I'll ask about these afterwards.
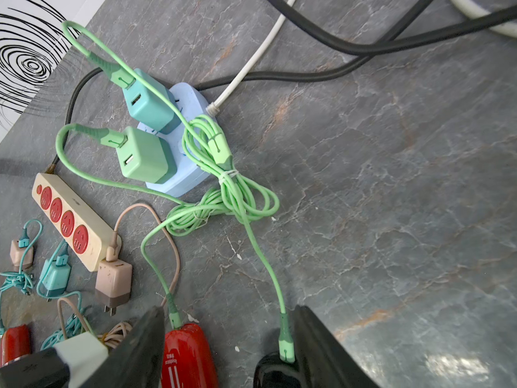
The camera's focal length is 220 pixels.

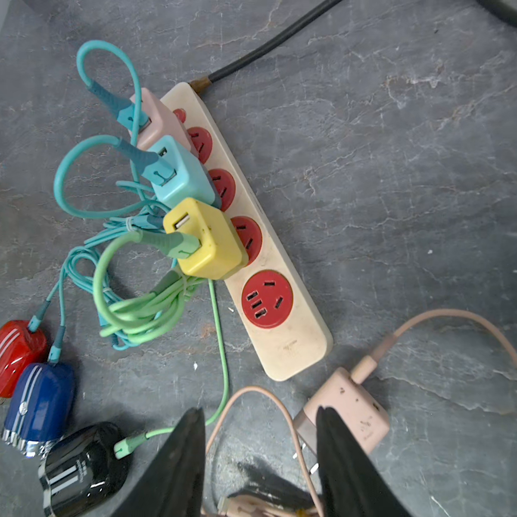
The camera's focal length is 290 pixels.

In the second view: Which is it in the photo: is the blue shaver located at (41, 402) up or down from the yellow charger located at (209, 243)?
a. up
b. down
b
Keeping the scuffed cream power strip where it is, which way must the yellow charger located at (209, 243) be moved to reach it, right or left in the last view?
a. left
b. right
b
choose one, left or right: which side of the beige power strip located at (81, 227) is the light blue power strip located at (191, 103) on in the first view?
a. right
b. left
a
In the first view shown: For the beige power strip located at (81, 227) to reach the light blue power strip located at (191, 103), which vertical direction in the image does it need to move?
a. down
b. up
b
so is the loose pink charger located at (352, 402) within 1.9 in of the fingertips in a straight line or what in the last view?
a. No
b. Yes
a
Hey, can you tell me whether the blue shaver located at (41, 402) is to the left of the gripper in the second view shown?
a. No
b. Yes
b
